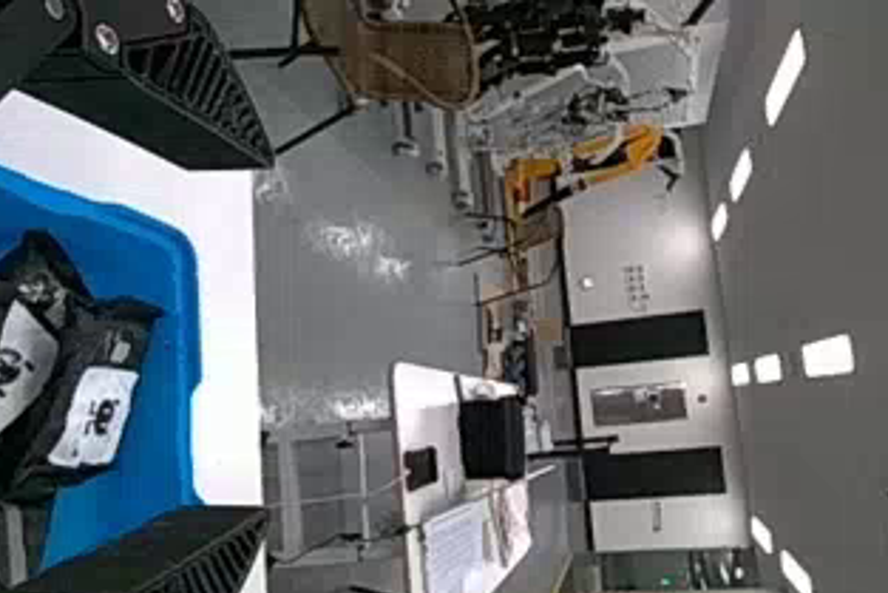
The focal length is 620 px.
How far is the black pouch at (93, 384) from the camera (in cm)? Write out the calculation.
Physical size ≈ 14.3 cm
Opposite edges: (25, 501), (142, 303)
Size in the image = √((142 − 25)² + (501 − 303)²) = 230 px
Distance = focal length × physical size ÷ size in the image = 620 × 14.3 ÷ 230 = 38.5 cm
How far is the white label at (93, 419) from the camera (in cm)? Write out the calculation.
Physical size ≈ 6.7 cm
Opposite edges: (78, 466), (110, 369)
Size in the image = √((110 − 78)² + (466 − 369)²) = 102 px
Distance = focal length × physical size ÷ size in the image = 620 × 6.7 ÷ 102 = 40.7 cm
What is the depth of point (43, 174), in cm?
44.3
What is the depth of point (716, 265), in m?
8.73
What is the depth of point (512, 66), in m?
3.10
